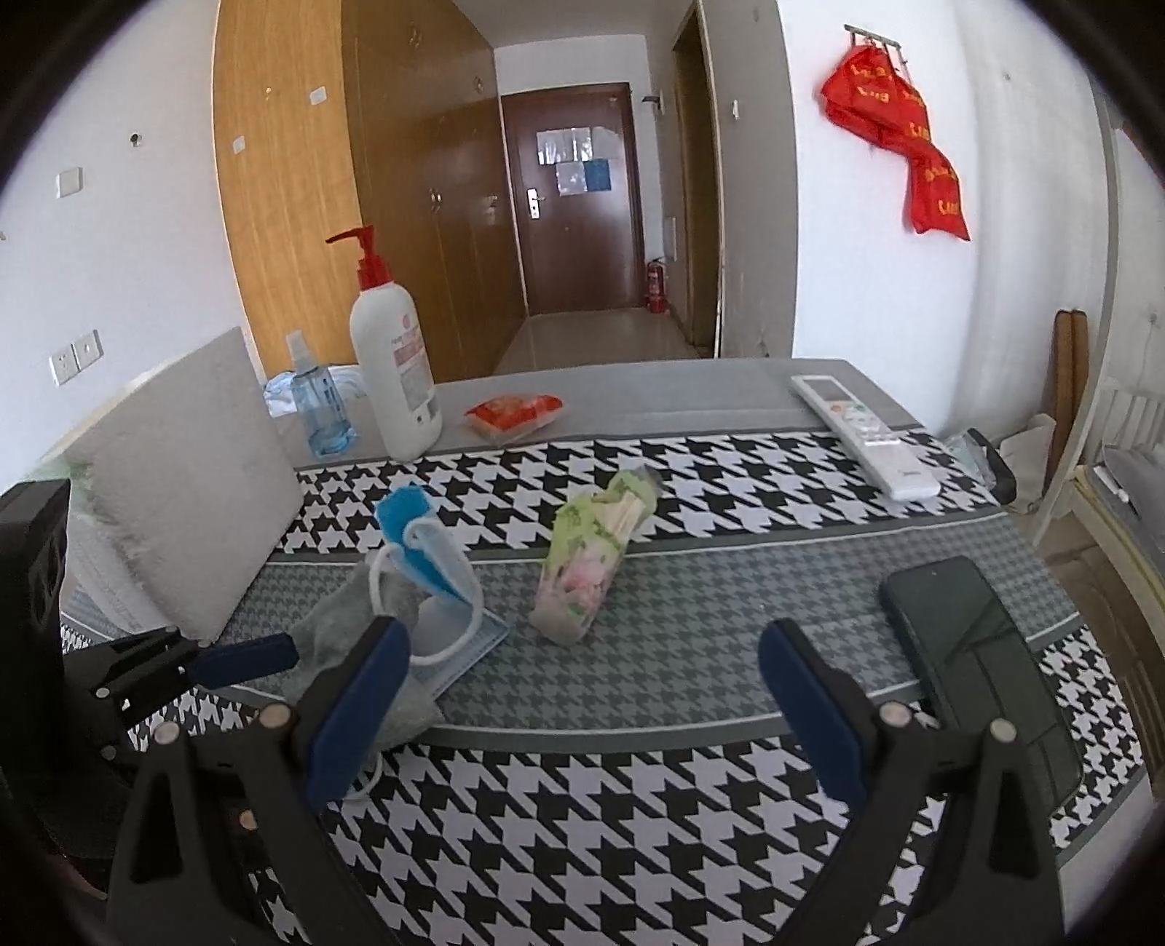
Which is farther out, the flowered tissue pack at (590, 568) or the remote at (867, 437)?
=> the remote
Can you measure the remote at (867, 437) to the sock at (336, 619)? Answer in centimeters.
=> 35.5 centimeters
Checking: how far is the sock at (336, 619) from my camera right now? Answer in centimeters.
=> 16.7 centimeters
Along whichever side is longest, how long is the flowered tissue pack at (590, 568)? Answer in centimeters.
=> 9.6 centimeters
